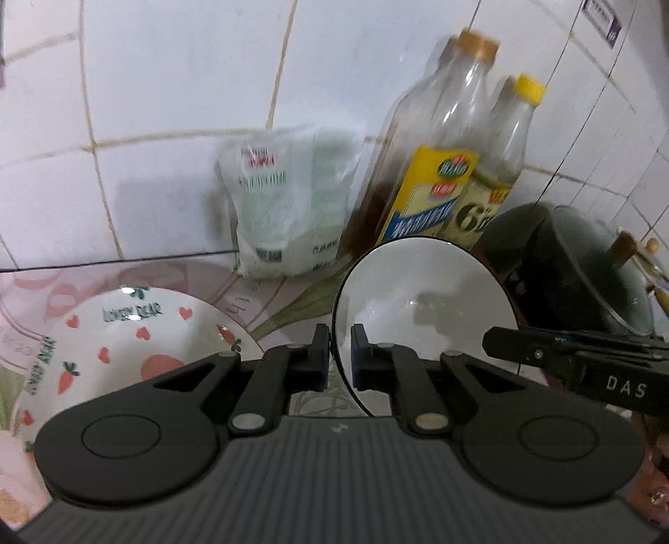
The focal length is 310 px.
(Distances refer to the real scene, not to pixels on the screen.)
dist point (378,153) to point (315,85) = 95 mm
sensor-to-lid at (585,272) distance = 296 mm
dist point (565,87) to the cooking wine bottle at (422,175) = 275 mm
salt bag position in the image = (288,213)
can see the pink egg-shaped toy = no
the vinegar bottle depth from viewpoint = 288 mm
